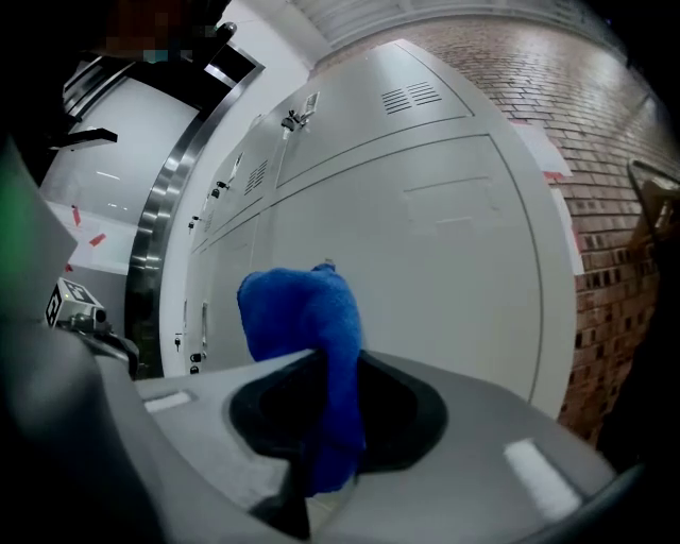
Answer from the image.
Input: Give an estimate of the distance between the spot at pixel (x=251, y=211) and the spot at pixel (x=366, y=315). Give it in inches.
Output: 10.2 inches.
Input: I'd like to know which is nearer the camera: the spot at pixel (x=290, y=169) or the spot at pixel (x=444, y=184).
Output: The spot at pixel (x=444, y=184).
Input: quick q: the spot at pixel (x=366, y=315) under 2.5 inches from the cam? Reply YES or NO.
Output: NO.
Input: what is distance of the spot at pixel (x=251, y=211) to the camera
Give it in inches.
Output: 9.8 inches.
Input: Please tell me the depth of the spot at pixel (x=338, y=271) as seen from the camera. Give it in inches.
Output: 5.4 inches.
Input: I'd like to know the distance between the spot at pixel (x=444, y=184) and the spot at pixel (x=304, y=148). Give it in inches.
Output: 8.3 inches.
